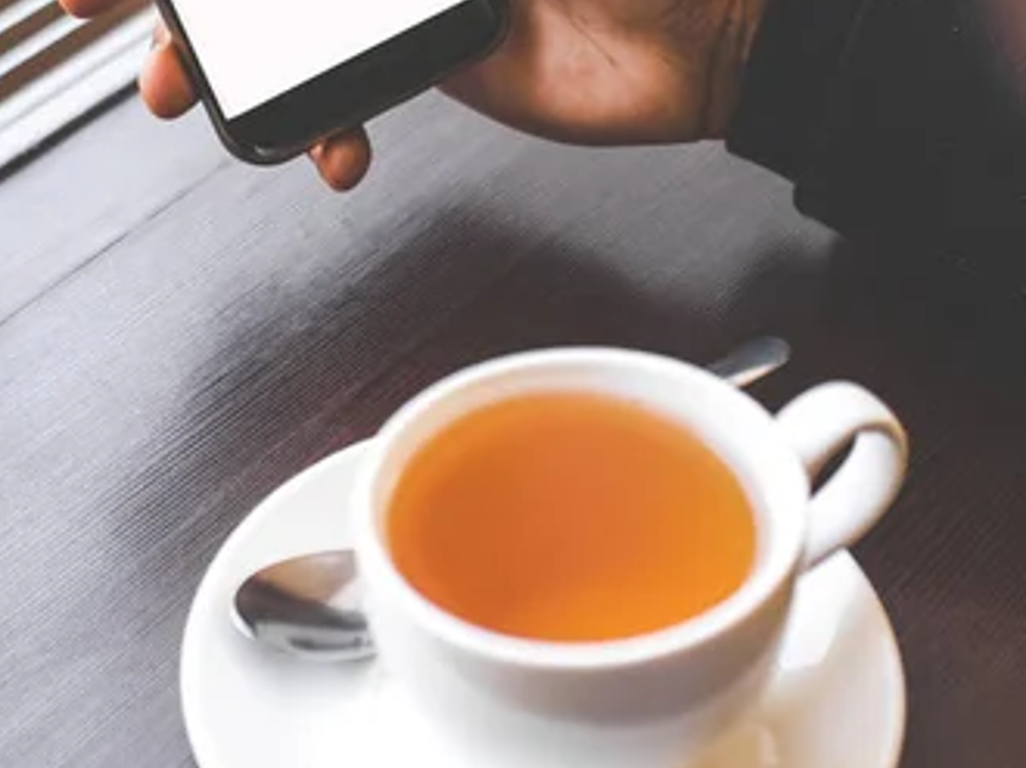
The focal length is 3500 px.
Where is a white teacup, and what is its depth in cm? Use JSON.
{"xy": [648, 673], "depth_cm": 61.5}
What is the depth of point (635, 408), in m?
0.67
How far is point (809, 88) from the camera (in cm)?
78.1
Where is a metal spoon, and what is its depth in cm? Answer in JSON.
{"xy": [337, 586], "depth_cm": 67.9}
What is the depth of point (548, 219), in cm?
80.6
